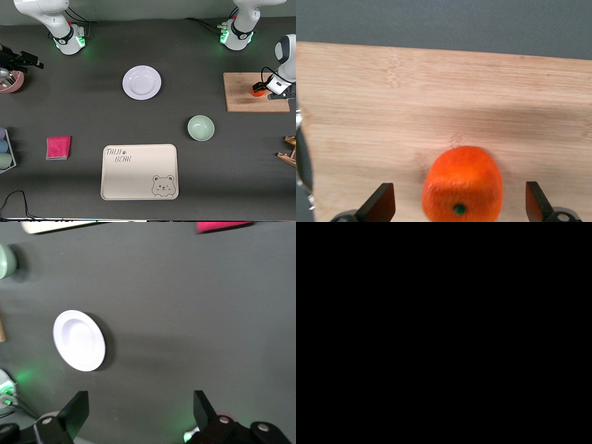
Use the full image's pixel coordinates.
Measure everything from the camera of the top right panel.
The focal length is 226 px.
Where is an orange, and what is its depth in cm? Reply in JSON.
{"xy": [462, 191], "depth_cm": 16.5}
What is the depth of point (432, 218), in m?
0.171
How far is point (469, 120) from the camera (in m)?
0.205
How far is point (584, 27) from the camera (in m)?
0.195
